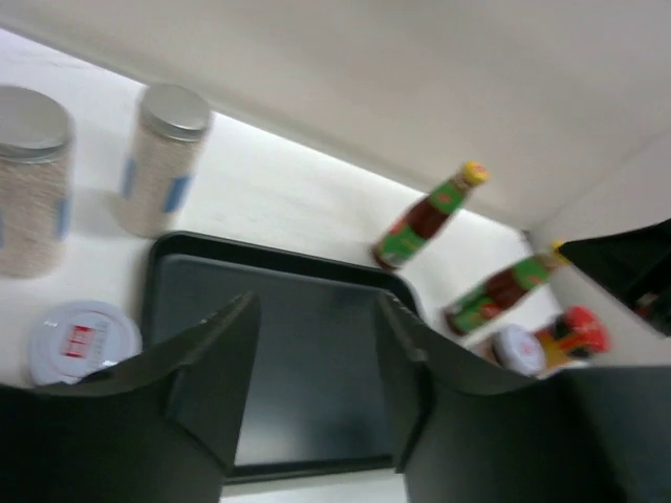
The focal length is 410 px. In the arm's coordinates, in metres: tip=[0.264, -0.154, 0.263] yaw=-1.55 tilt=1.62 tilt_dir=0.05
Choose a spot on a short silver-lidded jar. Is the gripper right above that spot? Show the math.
Short silver-lidded jar: pixel (36, 126)
Going straight down, the gripper lands at: (152, 473)
Gap right in the image ≈ -0.150 m
Gap up in the image ≈ 0.149 m
Image right, in the arm's axes = (cos(yaw), sin(yaw)) = (cos(-1.55), sin(-1.55)) = (0.021, -1.000)
Image up, in the arm's axes = (-sin(yaw), cos(yaw)) = (1.000, 0.021)
Move = gap right × image right + gap up × image up = -0.150 × (0.021, -1.000) + 0.149 × (1.000, 0.021) = (0.146, 0.153) m
Target = tip + move = (0.264, -0.154) + (0.146, 0.153) = (0.410, -0.001) m
Length of the move = √(0.146² + 0.153²) = 0.211 m
Lined up (within 0.02 m)? 0.211 ≥ 0.02, so no
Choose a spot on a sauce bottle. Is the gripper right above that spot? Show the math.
Sauce bottle: pixel (420, 224)
Going straight down, the gripper lands at: (152, 473)
Gap right in the image ≈ 0.230 m
Gap up in the image ≈ 0.301 m
Image right, in the arm's axes = (cos(yaw), sin(yaw)) = (cos(-1.55), sin(-1.55)) = (0.021, -1.000)
Image up, in the arm's axes = (-sin(yaw), cos(yaw)) = (1.000, 0.021)
Move = gap right × image right + gap up × image up = 0.230 × (0.021, -1.000) + 0.301 × (1.000, 0.021) = (0.306, -0.224) m
Target = tip + move = (0.264, -0.154) + (0.306, -0.224) = (0.570, -0.378) m
Length of the move = √(0.306² + (-0.224)²) = 0.379 m
Lined up (within 0.02 m)? 0.379 ≥ 0.02, so no
